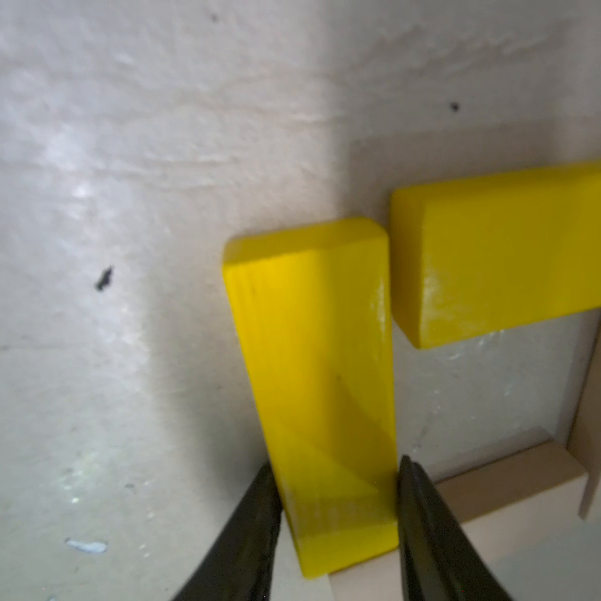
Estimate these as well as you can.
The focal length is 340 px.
Question: Distance of the yellow plank from the lens? Reply in plain English.
Answer: Its depth is about 6.8 centimetres.

Question: How wide does the yellow plank measure? Reply in plain English.
Answer: It's about 2.9 centimetres across.

